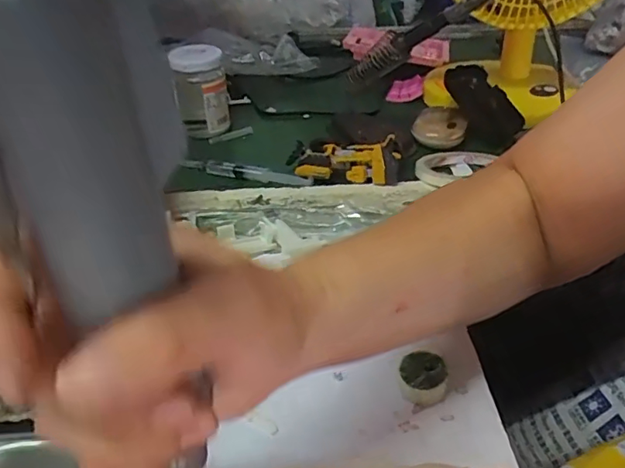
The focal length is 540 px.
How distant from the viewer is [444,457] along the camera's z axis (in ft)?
1.017

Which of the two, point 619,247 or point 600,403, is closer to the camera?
point 619,247

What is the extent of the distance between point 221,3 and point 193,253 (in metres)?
0.896

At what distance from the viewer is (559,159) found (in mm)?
285

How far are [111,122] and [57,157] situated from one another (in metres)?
0.015

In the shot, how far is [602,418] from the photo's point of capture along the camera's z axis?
31.18 inches

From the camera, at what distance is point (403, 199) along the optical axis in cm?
50.6

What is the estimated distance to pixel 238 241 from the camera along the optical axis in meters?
0.477

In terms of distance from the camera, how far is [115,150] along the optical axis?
130 mm

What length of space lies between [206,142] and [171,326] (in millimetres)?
529

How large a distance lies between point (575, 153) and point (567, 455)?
697mm

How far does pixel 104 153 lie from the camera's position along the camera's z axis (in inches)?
5.07

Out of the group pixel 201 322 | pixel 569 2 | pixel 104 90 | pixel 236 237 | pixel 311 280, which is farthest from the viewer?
pixel 569 2

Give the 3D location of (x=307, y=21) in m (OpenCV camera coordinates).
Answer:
(-0.010, -0.389, 0.979)

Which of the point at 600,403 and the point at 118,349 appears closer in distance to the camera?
the point at 118,349

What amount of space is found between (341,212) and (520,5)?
1.055 ft

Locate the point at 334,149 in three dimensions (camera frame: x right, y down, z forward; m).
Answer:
(0.024, -0.089, 0.565)

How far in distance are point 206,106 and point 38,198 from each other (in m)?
0.527

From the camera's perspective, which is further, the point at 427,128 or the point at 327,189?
the point at 427,128

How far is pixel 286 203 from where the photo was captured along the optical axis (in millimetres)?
504

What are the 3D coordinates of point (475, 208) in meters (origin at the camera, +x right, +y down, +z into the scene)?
(0.091, -0.014, 0.298)

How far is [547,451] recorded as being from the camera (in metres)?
0.848

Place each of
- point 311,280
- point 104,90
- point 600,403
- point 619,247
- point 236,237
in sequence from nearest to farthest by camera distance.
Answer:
point 104,90, point 311,280, point 619,247, point 236,237, point 600,403
